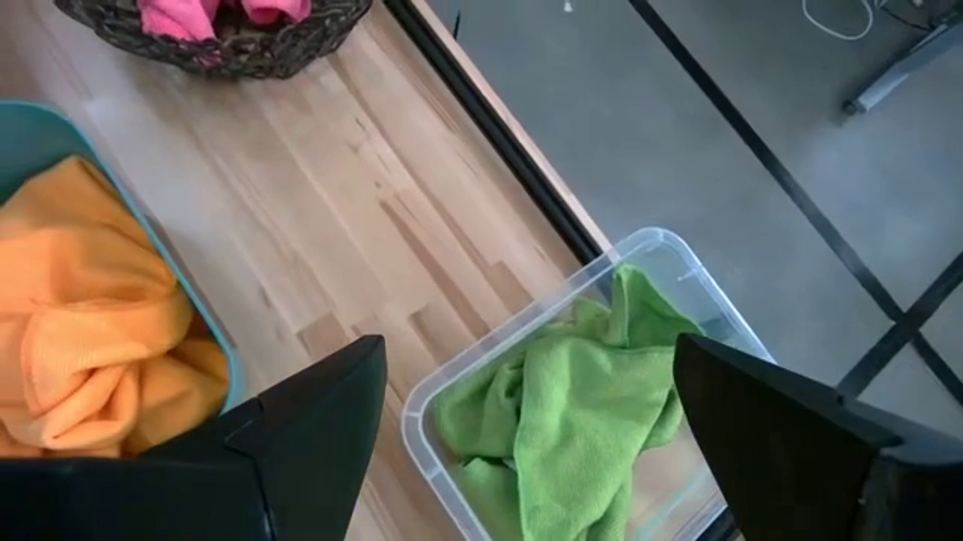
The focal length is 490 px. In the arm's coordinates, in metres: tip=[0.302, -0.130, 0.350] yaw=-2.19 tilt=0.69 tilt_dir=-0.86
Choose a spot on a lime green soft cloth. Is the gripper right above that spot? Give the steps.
Lime green soft cloth: pixel (549, 420)
Spot straight below the gripper: (425, 408)
Gap right in the image ≈ 0.091 m
Gap up in the image ≈ -0.011 m
Image right, in the arm's axes = (cos(yaw), sin(yaw)) = (cos(-2.19), sin(-2.19)) = (-0.580, -0.814)
Image up, in the arm's axes = (-sin(yaw), cos(yaw)) = (0.814, -0.580)
Move = gap right * image right + gap up * image up = 0.091 * (-0.580, -0.814) + (-0.011) * (0.814, -0.580) = (-0.062, -0.068) m
Goal = tip + move = (0.302, -0.130) + (-0.062, -0.068) = (0.240, -0.198) m
Length of the move = sqrt((-0.062)^2 + (-0.068)^2) = 0.092 m
Lined up (within 0.02 m)? 0.092 >= 0.02, so no
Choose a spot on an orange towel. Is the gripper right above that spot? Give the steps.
Orange towel: pixel (112, 358)
Spot straight below the gripper: (425, 408)
Gap right in the image ≈ -0.215 m
Gap up in the image ≈ 0.026 m
Image right, in the arm's axes = (cos(yaw), sin(yaw)) = (cos(-2.19), sin(-2.19)) = (-0.580, -0.814)
Image up, in the arm's axes = (-sin(yaw), cos(yaw)) = (0.814, -0.580)
Move = gap right * image right + gap up * image up = -0.215 * (-0.580, -0.814) + 0.026 * (0.814, -0.580) = (0.146, 0.160) m
Goal = tip + move = (0.302, -0.130) + (0.146, 0.160) = (0.448, 0.030) m
Length of the move = sqrt(0.146^2 + 0.160^2) = 0.217 m
Lined up (within 0.02 m)? 0.217 >= 0.02, so no
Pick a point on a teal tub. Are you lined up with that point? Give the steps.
Teal tub: pixel (41, 137)
Spot straight below the gripper: (425, 408)
Gap right in the image ≈ -0.298 m
Gap up in the image ≈ 0.187 m
Image right, in the arm's axes = (cos(yaw), sin(yaw)) = (cos(-2.19), sin(-2.19)) = (-0.580, -0.814)
Image up, in the arm's axes = (-sin(yaw), cos(yaw)) = (0.814, -0.580)
Move = gap right * image right + gap up * image up = -0.298 * (-0.580, -0.814) + 0.187 * (0.814, -0.580) = (0.325, 0.134) m
Goal = tip + move = (0.302, -0.130) + (0.325, 0.134) = (0.627, 0.004) m
Length of the move = sqrt(0.325^2 + 0.134^2) = 0.352 m
Lined up (within 0.02 m)? 0.352 >= 0.02, so no
